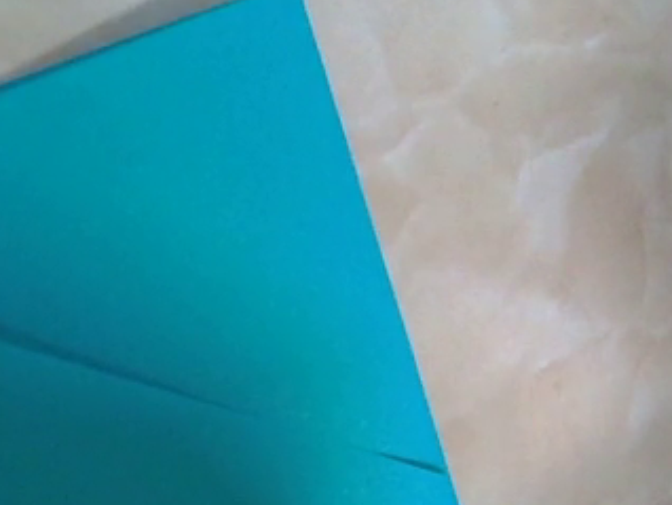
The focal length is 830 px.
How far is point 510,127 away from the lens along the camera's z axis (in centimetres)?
10.7

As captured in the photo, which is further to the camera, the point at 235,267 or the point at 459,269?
the point at 459,269

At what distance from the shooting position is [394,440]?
90 millimetres

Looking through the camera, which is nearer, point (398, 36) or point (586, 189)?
point (398, 36)

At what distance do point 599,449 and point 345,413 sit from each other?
0.056m

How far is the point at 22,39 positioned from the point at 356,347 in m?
0.042

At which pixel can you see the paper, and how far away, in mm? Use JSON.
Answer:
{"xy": [51, 372], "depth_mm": 67}

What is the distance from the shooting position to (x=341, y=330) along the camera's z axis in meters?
0.085

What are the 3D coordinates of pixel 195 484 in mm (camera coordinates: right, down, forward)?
(-13, 22, 75)

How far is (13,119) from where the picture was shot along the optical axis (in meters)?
0.066

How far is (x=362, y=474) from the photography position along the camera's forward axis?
0.087 m

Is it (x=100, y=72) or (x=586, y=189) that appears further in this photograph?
(x=586, y=189)

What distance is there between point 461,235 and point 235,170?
0.116 ft

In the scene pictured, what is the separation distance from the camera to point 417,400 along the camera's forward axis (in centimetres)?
9.2

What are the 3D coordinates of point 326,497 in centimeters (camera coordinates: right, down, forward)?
(-0.1, 2.5, 8.4)

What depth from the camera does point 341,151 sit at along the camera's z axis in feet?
0.276

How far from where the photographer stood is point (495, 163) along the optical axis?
10.6 centimetres
